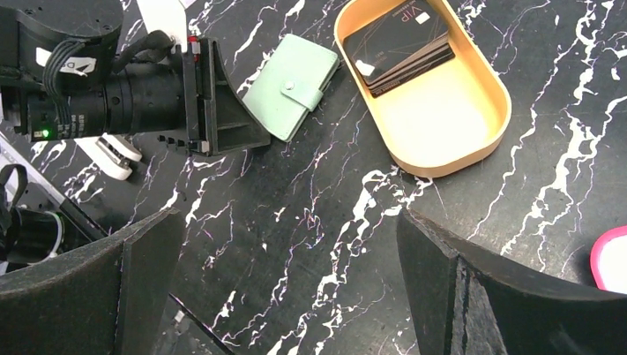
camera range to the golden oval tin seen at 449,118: 34.5 cm
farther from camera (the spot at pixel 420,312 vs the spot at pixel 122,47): the spot at pixel 122,47
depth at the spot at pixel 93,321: 8.5 cm
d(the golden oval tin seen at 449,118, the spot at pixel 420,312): 25.8 cm
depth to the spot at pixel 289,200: 38.0 cm
